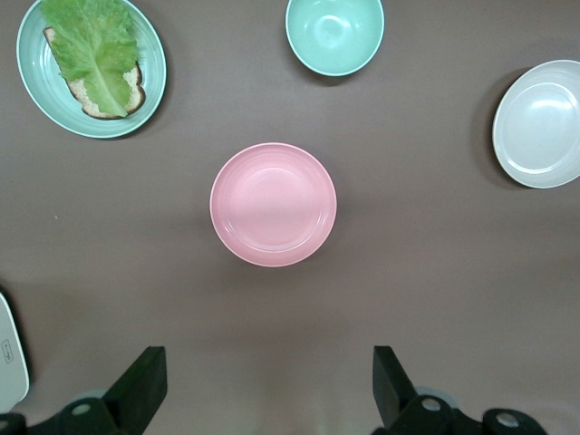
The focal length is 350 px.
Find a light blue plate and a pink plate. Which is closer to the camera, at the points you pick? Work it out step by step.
Light blue plate: at (335, 35), depth ~ 51.2 cm
Pink plate: at (273, 201), depth ~ 57.0 cm
Comparison: 51.2 < 57.0
Closer: light blue plate
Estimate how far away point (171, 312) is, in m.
0.603
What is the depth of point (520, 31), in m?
0.536
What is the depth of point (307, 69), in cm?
53.0
